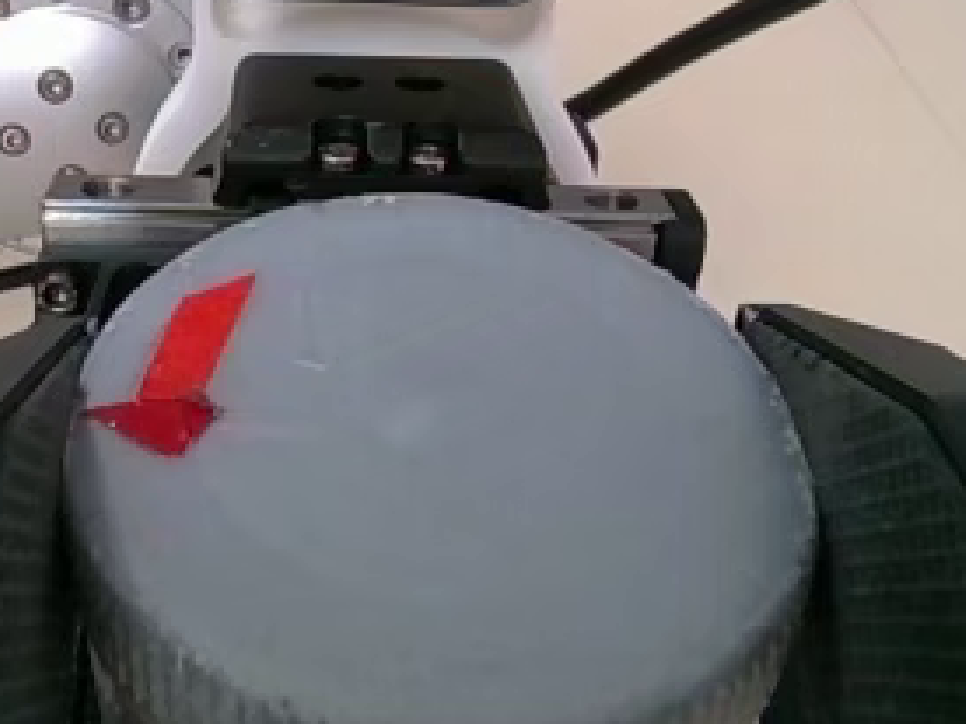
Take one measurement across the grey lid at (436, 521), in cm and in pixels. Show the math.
Physical size ≈ 4.4 cm
Edges: (75, 521), (810, 521)
Size in the image = 810 - 75 = 735 px
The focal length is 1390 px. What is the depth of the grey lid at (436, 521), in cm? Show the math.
Depth = focal length × physical size / size in the image = 1390 × 4.4 / 735 = 8.3 cm
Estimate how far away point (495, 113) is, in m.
0.165
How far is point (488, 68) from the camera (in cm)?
17.3
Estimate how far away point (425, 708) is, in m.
0.072
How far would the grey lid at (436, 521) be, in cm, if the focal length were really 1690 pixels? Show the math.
Depth = focal length × physical size / size in the image = 1690 × 4.4 / 735 = 10.1 cm
